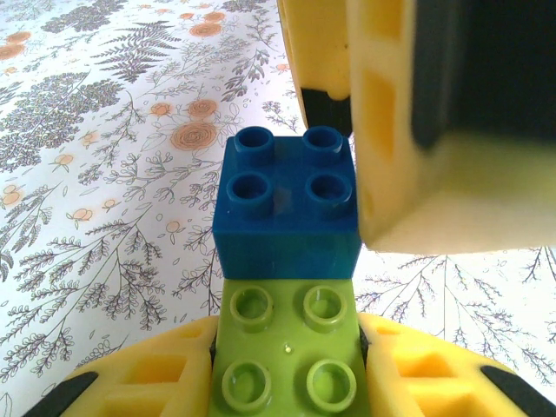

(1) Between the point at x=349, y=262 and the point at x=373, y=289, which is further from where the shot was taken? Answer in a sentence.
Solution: The point at x=373, y=289 is further away.
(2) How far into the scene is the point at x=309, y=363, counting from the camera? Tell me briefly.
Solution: About 2.7 inches.
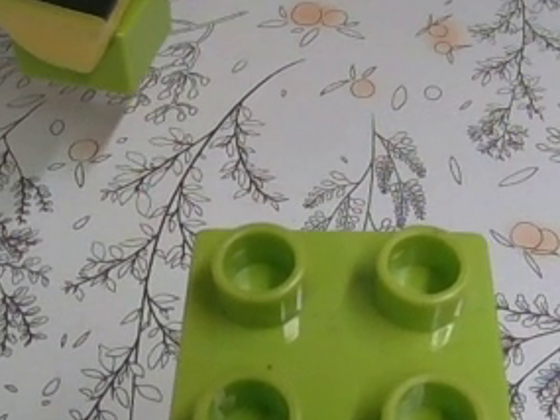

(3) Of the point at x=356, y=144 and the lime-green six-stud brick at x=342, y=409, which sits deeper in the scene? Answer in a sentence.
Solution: The point at x=356, y=144 is further away.
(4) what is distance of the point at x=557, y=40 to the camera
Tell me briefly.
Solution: Somewhere near 10.3 inches.
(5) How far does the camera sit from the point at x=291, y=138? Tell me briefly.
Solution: Around 9.3 inches.
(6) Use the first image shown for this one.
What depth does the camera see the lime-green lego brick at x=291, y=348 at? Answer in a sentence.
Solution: The depth is 2.8 inches.
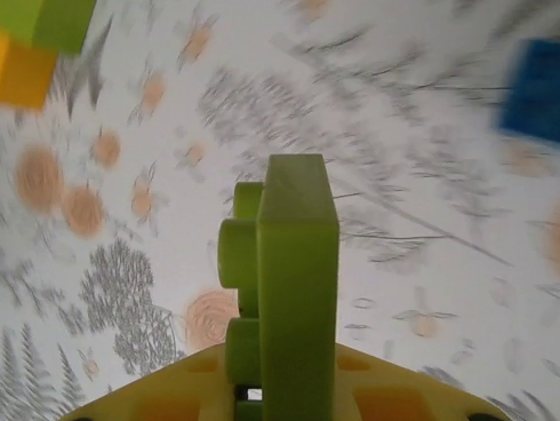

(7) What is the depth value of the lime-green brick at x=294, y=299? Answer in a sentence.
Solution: That's 2.2 inches.
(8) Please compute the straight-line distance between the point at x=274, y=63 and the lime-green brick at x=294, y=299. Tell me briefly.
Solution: approx 6.6 inches
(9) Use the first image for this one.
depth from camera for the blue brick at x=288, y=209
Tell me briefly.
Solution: Estimated at 2.8 inches.
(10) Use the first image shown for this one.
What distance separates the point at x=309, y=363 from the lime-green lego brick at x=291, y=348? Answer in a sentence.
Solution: My estimate is 0.2 inches.
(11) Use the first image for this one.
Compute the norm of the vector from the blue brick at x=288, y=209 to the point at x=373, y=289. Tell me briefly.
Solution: Estimated: 5.6 inches.
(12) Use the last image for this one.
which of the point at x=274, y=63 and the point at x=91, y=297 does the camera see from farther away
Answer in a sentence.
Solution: The point at x=91, y=297 is farther.
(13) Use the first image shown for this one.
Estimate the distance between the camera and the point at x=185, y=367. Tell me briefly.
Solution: Depth: 2.6 inches.
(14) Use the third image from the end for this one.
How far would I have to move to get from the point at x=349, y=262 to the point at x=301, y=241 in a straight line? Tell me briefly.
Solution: Straight line: 0.6 inches.
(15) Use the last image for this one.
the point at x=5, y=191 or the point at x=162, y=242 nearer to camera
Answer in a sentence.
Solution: The closer one is the point at x=162, y=242.
